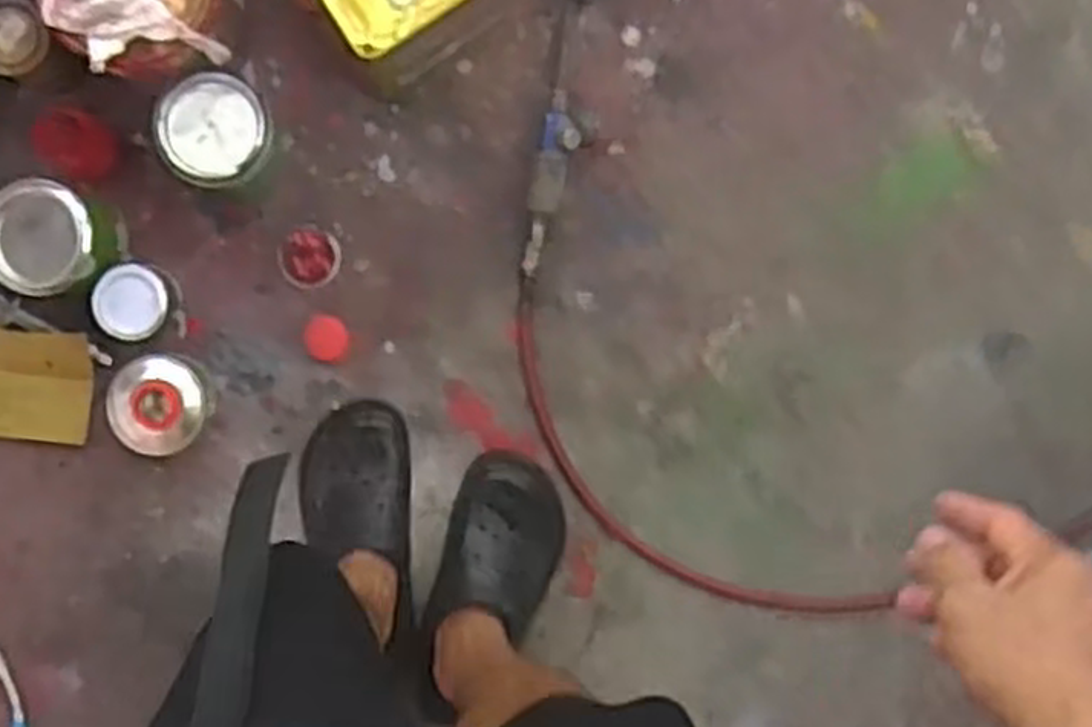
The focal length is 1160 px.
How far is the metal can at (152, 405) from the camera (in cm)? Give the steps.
Endpoints: (104, 405), (212, 405)
Physical size ≈ 11.3 cm
Apparent size = 212 − 104 = 108 px
Depth = focal length × physical size ÷ apparent size = 1160 × 11.3 ÷ 108 = 121.4 cm
